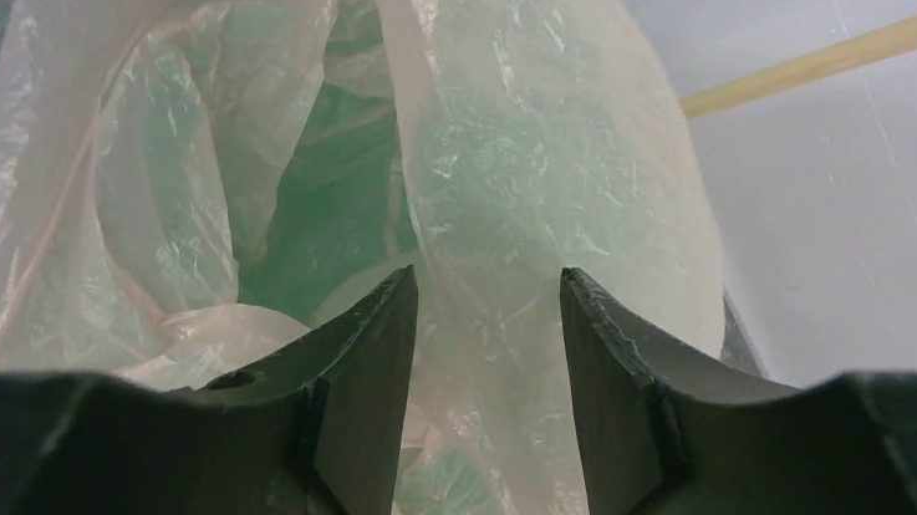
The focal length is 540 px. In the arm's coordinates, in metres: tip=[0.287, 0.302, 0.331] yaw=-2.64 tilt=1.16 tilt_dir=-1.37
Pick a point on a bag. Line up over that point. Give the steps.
Bag: pixel (516, 167)
Spot straight below the gripper: (488, 278)
Error right in the image: about 0.000 m
Error up in the image: about 0.029 m
Image right, in the arm's axes = (cos(yaw), sin(yaw)) = (cos(-2.64), sin(-2.64)) = (-0.877, -0.481)
Image up, in the arm's axes = (-sin(yaw), cos(yaw)) = (0.481, -0.877)
Move = error right * image right + error up * image up = 0.000 * (-0.877, -0.481) + 0.029 * (0.481, -0.877) = (0.014, -0.025) m
New position = tip + move = (0.287, 0.302) + (0.014, -0.025) = (0.301, 0.277) m
Length of the move = sqrt(0.014^2 + (-0.025)^2) = 0.029 m
Already lined up (within 0.02 m)? 0.029 >= 0.02, so no
